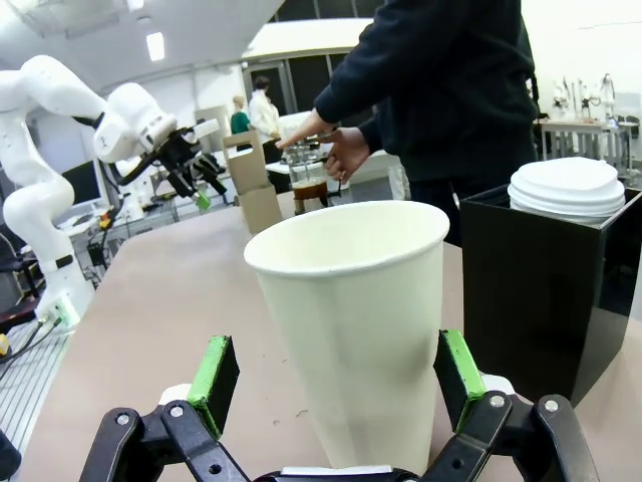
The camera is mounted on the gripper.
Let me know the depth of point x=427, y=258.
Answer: ~120 millimeters
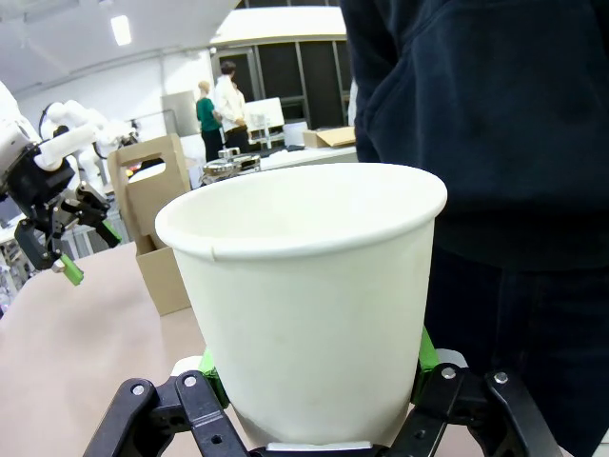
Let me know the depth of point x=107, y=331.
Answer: ~413 millimeters
